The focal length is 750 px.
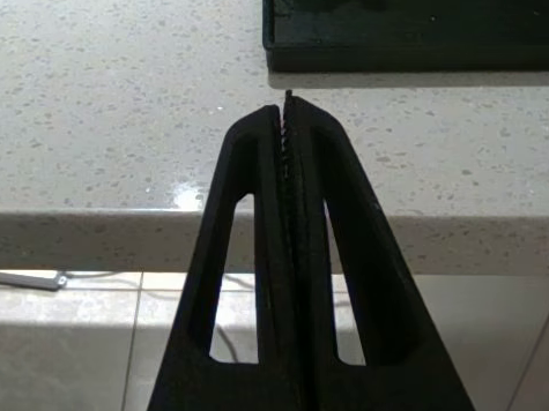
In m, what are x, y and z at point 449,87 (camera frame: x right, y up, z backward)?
(0.078, 0.054, -0.337)

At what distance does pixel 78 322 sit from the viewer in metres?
1.20

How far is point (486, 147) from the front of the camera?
1.007 feet

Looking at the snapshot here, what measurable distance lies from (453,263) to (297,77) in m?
0.11

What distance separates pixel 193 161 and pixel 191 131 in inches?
0.75

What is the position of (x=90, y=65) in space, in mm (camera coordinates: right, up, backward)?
(-90, 69, -354)

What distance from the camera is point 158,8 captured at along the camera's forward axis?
39.0 cm

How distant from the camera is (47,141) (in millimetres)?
314

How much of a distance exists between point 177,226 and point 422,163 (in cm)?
10.1

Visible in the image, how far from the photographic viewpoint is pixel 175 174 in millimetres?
300

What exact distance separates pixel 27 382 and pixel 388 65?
970mm

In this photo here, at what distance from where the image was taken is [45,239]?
0.29m

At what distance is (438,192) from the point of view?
28.8 cm

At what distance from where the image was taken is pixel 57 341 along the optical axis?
118.1 centimetres

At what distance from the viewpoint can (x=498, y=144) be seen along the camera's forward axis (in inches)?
12.13

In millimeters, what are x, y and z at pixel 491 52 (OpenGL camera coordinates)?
(98, 70, -338)

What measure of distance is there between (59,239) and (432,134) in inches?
6.24
